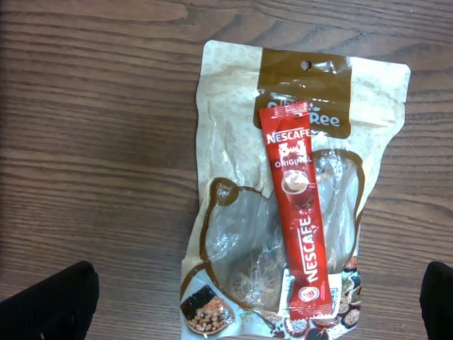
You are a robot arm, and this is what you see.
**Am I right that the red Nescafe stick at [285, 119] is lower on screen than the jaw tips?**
No.

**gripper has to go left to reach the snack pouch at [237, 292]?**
Yes.

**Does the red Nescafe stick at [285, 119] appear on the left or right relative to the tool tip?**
Right.

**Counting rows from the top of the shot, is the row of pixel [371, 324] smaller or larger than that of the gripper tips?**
Larger.

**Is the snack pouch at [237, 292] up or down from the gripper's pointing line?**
Down.

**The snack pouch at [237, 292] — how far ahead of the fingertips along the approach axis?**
Roughly 9.5 centimeters.

